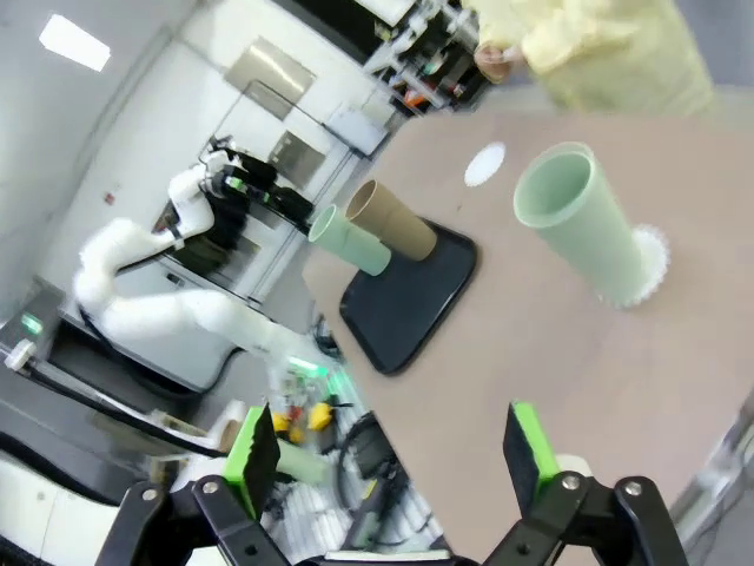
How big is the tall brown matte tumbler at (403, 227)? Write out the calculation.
True size ≈ 17.2 cm
Edge pixels: (353, 194), (433, 247)
Size in pixels = √((433 - 353)² + (247 - 194)²) = 96 px
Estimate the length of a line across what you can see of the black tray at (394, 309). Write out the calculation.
True size ≈ 26.4 cm
Edge pixels: (361, 348), (449, 229)
Size in pixels = √((449 - 361)² + (348 - 229)²) = 148 px
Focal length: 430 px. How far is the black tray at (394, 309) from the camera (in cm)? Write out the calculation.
Distance = focal length × true size / size in pixels = 430 × 26.4 / 148 = 76.7 cm
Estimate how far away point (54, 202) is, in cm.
330.4
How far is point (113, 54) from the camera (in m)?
2.64
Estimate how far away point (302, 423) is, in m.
1.11
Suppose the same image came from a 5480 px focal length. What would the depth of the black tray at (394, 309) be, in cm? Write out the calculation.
Distance = focal length × true size / size in pixels = 5480 × 26.4 / 148 = 977.5 cm
